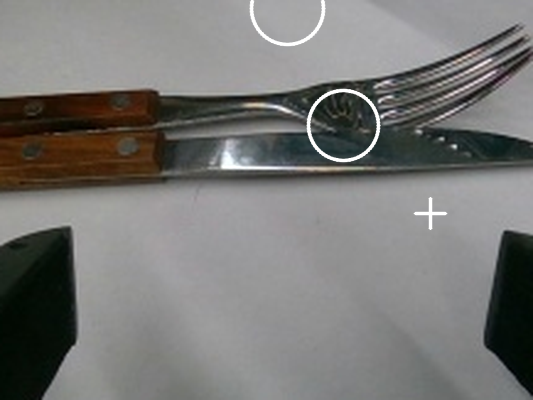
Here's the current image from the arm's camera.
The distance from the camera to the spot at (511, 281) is 0.088 meters.
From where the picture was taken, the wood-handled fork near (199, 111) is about 0.155 meters away.
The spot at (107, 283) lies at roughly 0.128 meters from the camera.
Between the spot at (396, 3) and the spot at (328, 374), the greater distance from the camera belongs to the spot at (396, 3).
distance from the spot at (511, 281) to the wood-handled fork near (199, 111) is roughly 0.097 meters
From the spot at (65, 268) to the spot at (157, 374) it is 0.039 meters.
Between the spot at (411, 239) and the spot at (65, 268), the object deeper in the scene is the spot at (411, 239).
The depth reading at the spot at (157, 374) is 0.114 meters.
